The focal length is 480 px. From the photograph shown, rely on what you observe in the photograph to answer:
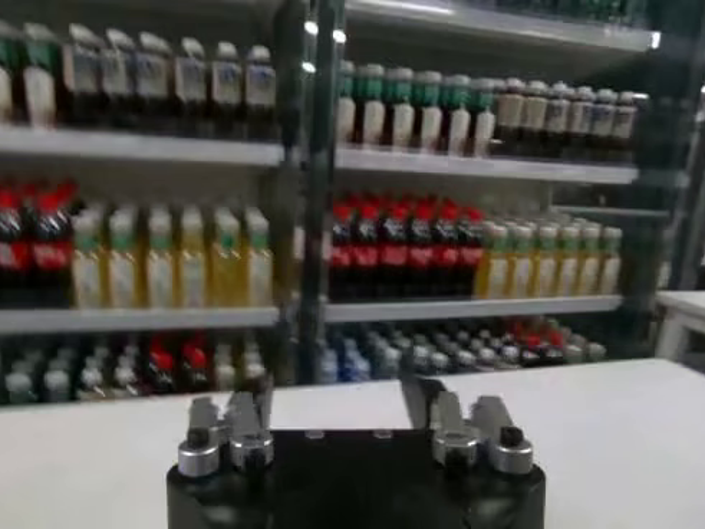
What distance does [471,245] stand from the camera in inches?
48.46

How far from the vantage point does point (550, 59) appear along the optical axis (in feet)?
4.654

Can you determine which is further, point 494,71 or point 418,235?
point 494,71

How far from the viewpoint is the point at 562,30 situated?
119.9cm

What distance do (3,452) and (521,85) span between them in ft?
4.084

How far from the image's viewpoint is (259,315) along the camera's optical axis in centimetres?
104.8

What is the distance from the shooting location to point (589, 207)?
1525mm

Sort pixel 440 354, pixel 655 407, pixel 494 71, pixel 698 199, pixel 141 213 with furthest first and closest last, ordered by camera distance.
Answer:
pixel 698 199, pixel 494 71, pixel 440 354, pixel 141 213, pixel 655 407

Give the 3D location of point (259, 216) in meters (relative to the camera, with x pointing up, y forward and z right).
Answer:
(0.110, 1.074, -0.216)

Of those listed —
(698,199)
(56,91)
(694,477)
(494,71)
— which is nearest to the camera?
(694,477)

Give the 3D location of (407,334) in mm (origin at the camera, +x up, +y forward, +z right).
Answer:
(-204, 1408, 156)

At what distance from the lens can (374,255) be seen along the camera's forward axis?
1147mm

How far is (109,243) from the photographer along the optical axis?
3.187ft

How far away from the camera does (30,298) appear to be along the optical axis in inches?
35.91

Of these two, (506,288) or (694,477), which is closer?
(694,477)

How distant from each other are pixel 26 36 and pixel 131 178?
0.413m

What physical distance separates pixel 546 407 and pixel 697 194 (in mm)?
2252

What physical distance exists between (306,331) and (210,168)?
1.819 ft

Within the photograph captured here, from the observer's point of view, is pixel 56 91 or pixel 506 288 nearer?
pixel 56 91

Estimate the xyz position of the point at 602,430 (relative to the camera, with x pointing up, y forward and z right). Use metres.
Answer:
(-0.189, 0.561, 0.283)

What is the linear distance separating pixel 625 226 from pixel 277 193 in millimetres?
992

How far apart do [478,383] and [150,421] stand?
0.413m

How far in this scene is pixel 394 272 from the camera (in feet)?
3.867
